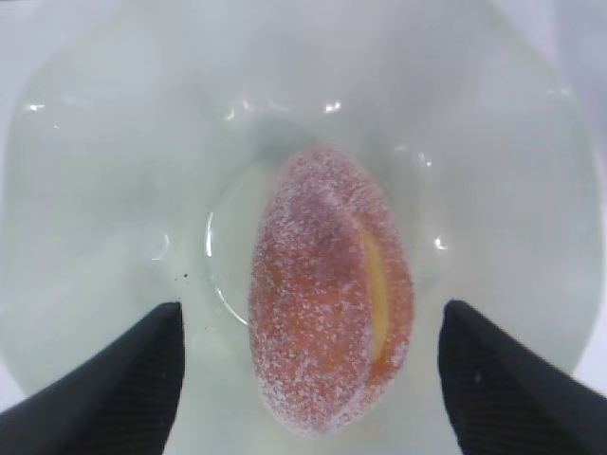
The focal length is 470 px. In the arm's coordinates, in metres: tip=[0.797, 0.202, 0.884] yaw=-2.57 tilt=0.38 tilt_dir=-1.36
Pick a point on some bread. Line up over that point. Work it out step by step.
Bread: at (327, 283)
Going straight down, the gripper lands at: (294, 301)
Error right in the picture ≈ 0.012 m
Error up in the picture ≈ 0.005 m
Picture right, in the arm's axes = (cos(yaw), sin(yaw)) = (cos(-2.57), sin(-2.57)) = (-0.841, -0.541)
Picture up, in the arm's axes = (-sin(yaw), cos(yaw)) = (0.541, -0.841)
Move = error right × picture right + error up × picture up = 0.012 × (-0.841, -0.541) + 0.005 × (0.541, -0.841) = (-0.007, -0.011) m
Goal = tip + move = (0.797, 0.202) + (-0.007, -0.011) = (0.790, 0.191) m
Distance to move = √((-0.007)² + (-0.011)²) = 0.013 m
Lined up before moving (within 0.02 m)? 0.013 < 0.02, so yes
